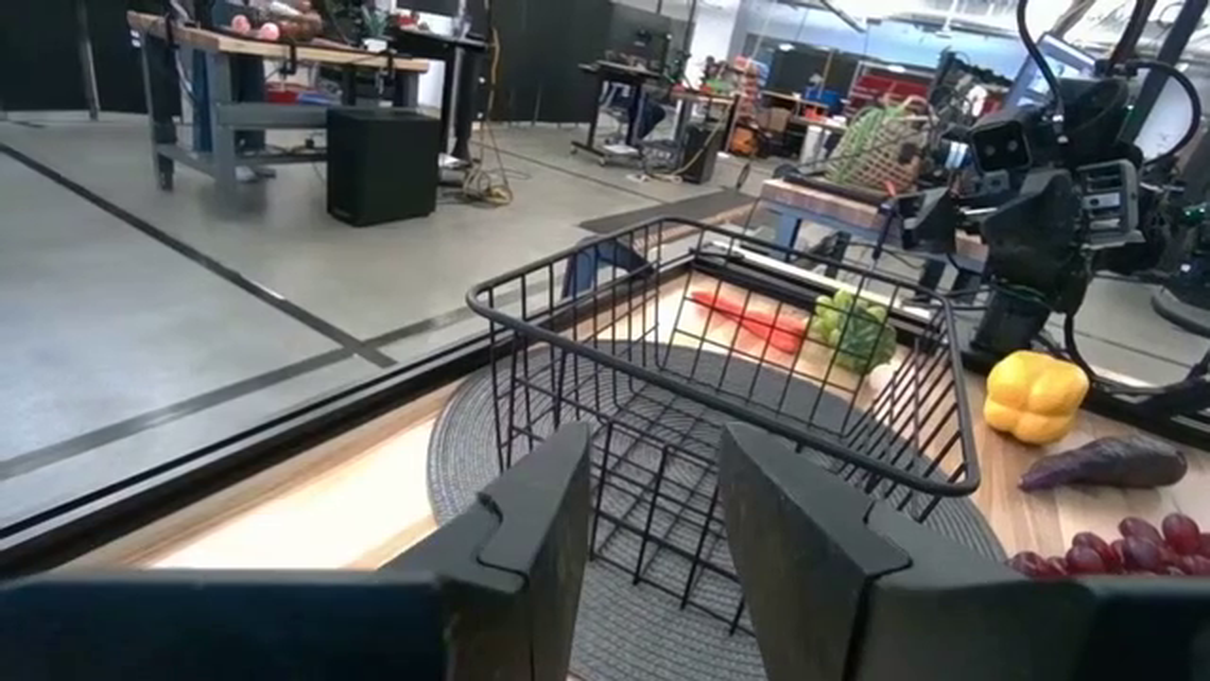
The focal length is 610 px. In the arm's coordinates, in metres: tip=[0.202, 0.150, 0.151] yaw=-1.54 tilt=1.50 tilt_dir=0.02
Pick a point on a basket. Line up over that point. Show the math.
Basket: pixel (656, 343)
Where the gripper would land: below the image
Error right in the image ≈ 0.059 m
Error up in the image ≈ 0.418 m
Image right, in the arm's axes = (cos(yaw), sin(yaw)) = (cos(-1.54), sin(-1.54)) = (0.031, -1.000)
Image up, in the arm's axes = (-sin(yaw), cos(yaw)) = (1.000, 0.031)
Move = error right × image right + error up × image up = 0.059 × (0.031, -1.000) + 0.418 × (1.000, 0.031) = (0.420, -0.046) m
Target = tip + move = (0.202, 0.150) + (0.420, -0.046) = (0.622, 0.104) m
Distance to move = √(0.420² + (-0.046)²) = 0.423 m
Lined up before moving (within 0.02 m)? 0.423 ≥ 0.02, so no
